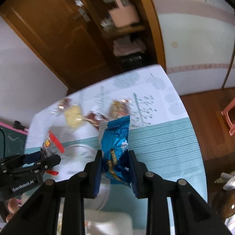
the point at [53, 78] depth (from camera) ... 1299 mm.
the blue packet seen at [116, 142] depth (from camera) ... 118 mm.
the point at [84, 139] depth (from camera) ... 286 mm.
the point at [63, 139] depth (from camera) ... 315 mm.
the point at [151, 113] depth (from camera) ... 252 mm.
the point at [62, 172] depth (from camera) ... 260 mm.
